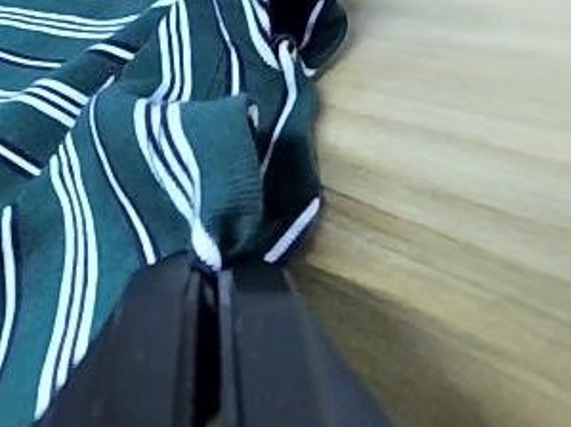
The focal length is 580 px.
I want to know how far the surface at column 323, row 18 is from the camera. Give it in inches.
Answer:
5.5 in
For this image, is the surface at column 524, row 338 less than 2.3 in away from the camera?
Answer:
No
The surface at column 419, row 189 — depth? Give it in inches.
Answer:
4.3 in
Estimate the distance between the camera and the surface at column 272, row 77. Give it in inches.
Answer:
4.9 in
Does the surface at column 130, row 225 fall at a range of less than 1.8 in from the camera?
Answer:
No
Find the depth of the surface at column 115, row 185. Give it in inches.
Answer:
4.5 in
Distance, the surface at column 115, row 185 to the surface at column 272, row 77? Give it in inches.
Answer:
1.6 in
